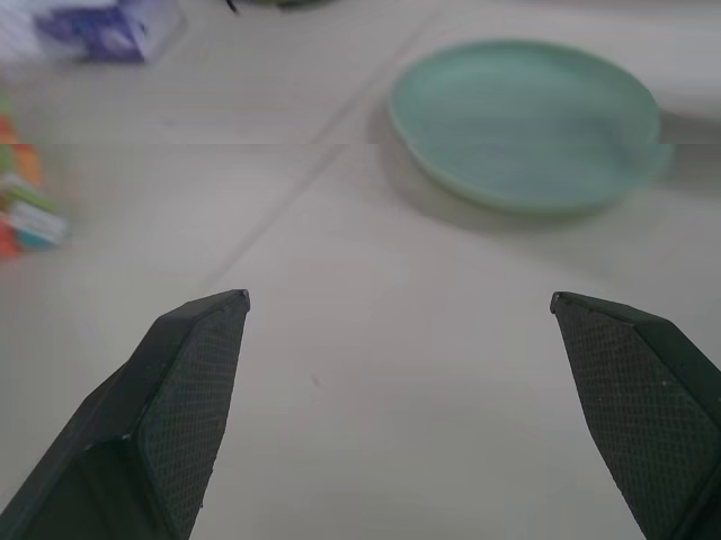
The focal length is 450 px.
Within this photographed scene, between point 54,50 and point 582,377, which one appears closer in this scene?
point 582,377

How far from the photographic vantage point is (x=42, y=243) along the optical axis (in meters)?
0.315

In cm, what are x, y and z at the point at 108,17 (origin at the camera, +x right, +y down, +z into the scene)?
(-28.2, -28.4, 48.4)

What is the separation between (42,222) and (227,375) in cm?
31.5

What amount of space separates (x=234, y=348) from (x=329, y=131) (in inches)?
12.39

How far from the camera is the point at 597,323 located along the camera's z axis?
8.6 centimetres

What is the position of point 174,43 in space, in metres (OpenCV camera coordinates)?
(-0.235, -0.286, 0.545)

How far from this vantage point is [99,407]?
60 millimetres

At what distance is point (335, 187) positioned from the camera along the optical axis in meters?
0.328

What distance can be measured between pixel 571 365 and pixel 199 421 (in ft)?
0.253

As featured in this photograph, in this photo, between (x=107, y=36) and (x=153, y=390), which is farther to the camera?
(x=107, y=36)

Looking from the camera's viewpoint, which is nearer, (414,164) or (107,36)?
(414,164)

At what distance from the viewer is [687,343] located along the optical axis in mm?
71

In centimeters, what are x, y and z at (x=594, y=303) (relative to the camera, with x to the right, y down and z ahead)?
(4.7, 0.6, 9.0)

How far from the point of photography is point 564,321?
0.329 feet

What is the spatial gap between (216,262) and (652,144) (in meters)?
0.313

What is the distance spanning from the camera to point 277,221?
31.2 cm

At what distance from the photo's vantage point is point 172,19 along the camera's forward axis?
556 mm

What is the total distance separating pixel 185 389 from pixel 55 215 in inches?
13.35

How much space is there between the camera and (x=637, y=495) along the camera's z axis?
0.239 ft

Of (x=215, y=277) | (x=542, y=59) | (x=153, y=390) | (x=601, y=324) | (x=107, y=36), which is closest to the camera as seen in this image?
(x=153, y=390)

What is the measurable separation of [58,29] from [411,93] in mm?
417

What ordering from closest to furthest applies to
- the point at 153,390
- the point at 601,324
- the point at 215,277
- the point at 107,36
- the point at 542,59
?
1. the point at 153,390
2. the point at 601,324
3. the point at 215,277
4. the point at 542,59
5. the point at 107,36
